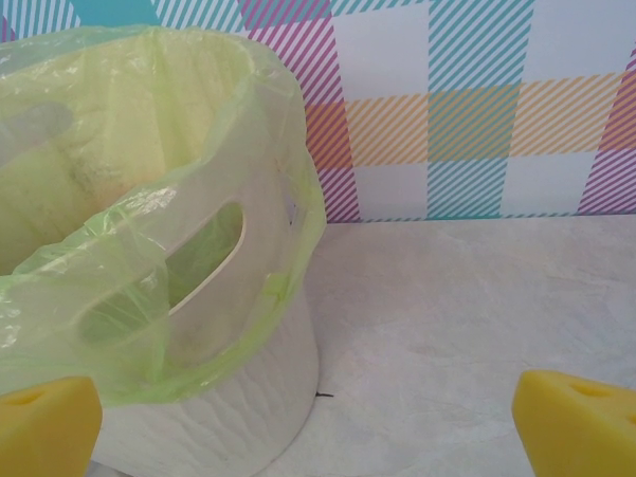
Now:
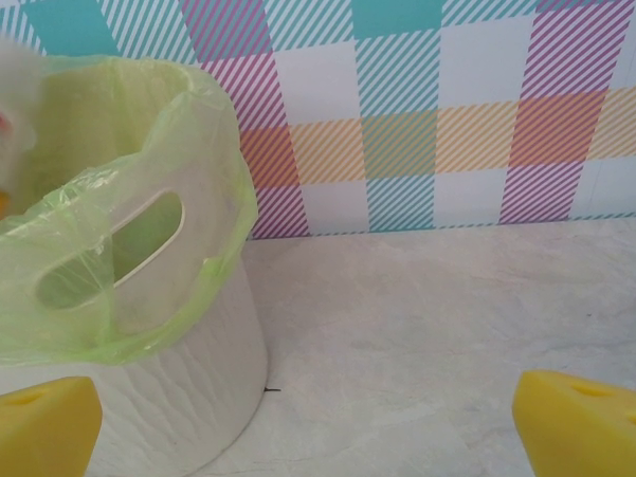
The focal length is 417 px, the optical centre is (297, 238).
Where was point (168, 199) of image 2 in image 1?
[229, 210]
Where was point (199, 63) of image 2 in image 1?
[247, 31]
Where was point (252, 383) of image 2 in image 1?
[305, 391]
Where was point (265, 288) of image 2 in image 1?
[313, 279]
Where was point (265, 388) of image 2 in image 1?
[316, 393]
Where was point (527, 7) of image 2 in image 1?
out of view
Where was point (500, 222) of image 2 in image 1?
[577, 212]
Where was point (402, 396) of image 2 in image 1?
[470, 411]
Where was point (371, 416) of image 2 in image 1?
[435, 432]
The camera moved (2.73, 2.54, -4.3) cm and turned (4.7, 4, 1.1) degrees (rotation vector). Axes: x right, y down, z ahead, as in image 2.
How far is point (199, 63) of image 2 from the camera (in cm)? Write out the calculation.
Same point in image 1: (247, 31)
Lens distortion: small
Without the rotation = (247, 31) rotated by (-4.7, -4, -1.1) degrees = (216, 71)
Shift in x = 216 - 199 = 17 px
Pixels from centre = 216 - 297 = -81 px
Depth = (focal length · move right - pixels from centre · move ahead) / shift = (417 · 2.73 - (-81) · (-4.3)) / 17 = (1138.41 - 348.3) / 17 = 790.11 / 17 = 46.5 cm
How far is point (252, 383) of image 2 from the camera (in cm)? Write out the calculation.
Same point in image 1: (305, 391)
Lens distortion: small
Without the rotation = (305, 391) rotated by (-4.7, -4, -1.1) degrees = (279, 431)
Shift in y = 431 - 383 = 48 px
Pixels from centre = 431 - 238 = 193 px
Depth = (focal length · move down - pixels from centre · move ahead) / shift = (417 · 2.54 - 193 · (-4.3)) / 48 = (1059.18 - (-829.9)) / 48 = 1889.08 / 48 = 39.4 cm
